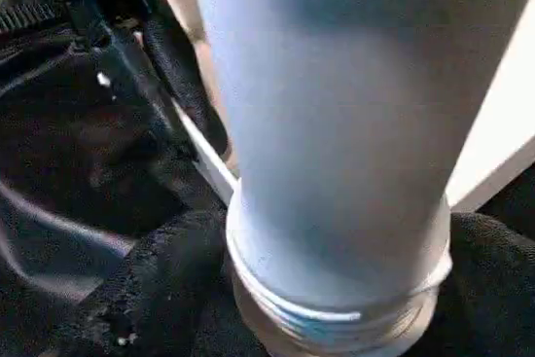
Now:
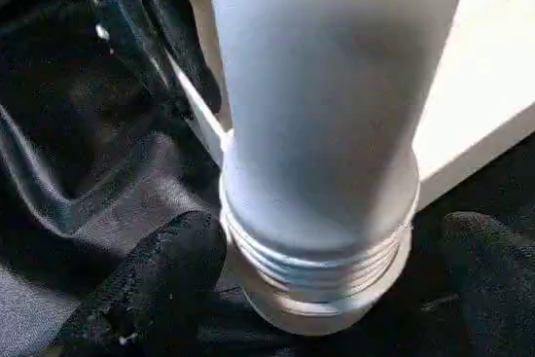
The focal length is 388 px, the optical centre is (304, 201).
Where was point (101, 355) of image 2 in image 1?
on the gripper
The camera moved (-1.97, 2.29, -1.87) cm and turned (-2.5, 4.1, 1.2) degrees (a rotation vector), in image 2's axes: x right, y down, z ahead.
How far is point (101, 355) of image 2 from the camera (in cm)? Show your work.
In image 1: it moves with the camera, so can't triangulate
Estimated depth ≈ 5.8 cm
